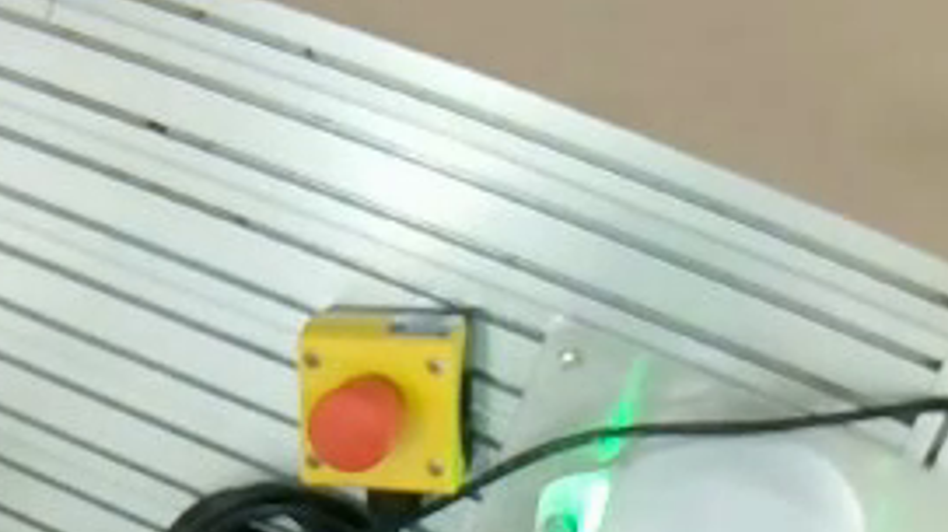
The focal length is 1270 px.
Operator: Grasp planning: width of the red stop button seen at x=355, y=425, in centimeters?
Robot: approx. 3.8 centimeters
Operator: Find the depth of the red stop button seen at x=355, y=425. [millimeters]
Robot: approx. 535 millimeters
